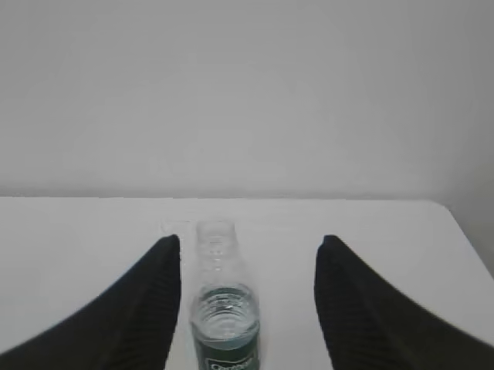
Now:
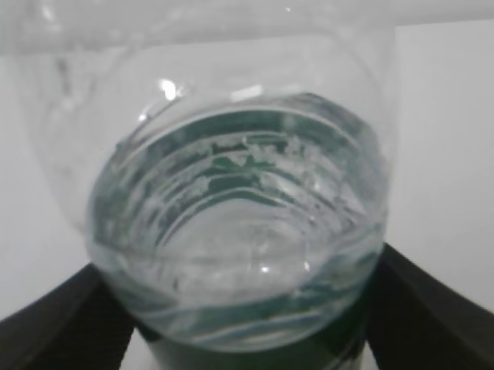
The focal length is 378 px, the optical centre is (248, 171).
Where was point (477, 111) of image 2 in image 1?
hidden
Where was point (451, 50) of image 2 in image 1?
[325, 218]
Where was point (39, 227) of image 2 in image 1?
hidden
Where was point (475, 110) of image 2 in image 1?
hidden
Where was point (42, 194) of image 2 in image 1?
hidden
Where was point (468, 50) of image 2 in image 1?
[333, 218]
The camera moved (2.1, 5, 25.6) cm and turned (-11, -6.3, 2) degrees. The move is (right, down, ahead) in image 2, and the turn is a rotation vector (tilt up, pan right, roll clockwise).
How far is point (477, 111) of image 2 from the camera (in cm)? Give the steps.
In image 1: hidden, so can't triangulate
Estimated depth ≈ 22.9 cm
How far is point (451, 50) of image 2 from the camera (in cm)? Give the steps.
In image 1: (325, 218)
Lens distortion: small
Without the rotation = (325, 218) rotated by (11, 6.3, -2) degrees = (369, 142)
Shift in y = 142 − 50 = 92 px
Pixels from centre = 142 − 171 = -29 px
Depth = (focal length × move down − pixels from centre × move ahead) / shift = (378 × 5 − (-29) × 25.6) / 92 = (1890 − (-742.4)) / 92 = 2632.4 / 92 = 28.6 cm
